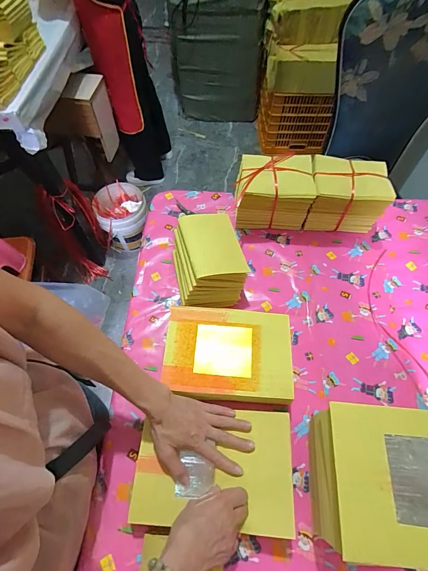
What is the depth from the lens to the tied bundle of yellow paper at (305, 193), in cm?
70.5
